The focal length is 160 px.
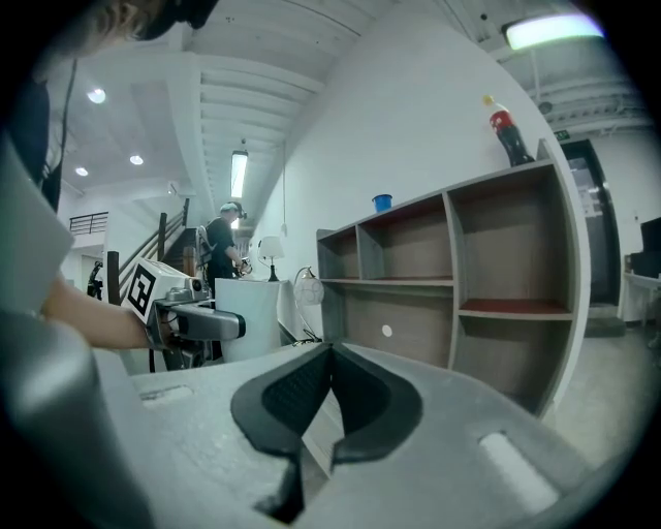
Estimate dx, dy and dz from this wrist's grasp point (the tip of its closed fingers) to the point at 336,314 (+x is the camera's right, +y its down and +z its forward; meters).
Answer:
(0.033, 0.227, 0.730)

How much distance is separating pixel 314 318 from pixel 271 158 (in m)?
2.423

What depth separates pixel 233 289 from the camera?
150 mm

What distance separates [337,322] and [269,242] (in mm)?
837

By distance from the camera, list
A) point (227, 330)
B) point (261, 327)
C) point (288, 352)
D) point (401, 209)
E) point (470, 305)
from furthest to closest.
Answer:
point (401, 209) → point (470, 305) → point (261, 327) → point (227, 330) → point (288, 352)

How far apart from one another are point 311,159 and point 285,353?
1.436 m

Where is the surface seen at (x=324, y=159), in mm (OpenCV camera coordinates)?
(-48, -746, 993)

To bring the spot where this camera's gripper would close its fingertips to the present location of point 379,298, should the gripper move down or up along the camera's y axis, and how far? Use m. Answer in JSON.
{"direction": "down", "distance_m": 0.092}

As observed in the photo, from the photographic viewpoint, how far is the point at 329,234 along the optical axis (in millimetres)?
721

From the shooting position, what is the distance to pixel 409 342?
0.518m

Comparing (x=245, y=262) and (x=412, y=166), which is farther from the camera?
(x=245, y=262)

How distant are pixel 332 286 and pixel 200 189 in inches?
121.54

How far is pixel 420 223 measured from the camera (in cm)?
47.9

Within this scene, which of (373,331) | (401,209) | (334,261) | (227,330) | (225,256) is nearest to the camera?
(227,330)

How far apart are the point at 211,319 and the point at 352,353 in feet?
0.445

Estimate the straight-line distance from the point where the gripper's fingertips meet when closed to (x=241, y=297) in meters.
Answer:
0.102

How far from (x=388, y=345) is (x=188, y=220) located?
5640 millimetres

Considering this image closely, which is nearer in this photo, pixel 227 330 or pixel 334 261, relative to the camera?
pixel 227 330

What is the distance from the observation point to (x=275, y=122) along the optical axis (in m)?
1.471

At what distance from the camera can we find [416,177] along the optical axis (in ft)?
1.563

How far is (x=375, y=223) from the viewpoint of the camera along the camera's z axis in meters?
0.552

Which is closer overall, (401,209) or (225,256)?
(401,209)

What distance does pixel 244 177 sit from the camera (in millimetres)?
1938

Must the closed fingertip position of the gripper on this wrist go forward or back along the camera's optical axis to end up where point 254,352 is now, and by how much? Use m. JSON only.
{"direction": "forward", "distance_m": 0.047}

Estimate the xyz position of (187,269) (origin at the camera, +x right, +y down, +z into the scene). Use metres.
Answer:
(-2.086, 0.075, 1.786)

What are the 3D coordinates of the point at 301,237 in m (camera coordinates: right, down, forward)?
(-0.271, -0.239, 1.360)

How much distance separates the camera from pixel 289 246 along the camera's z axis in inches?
63.52
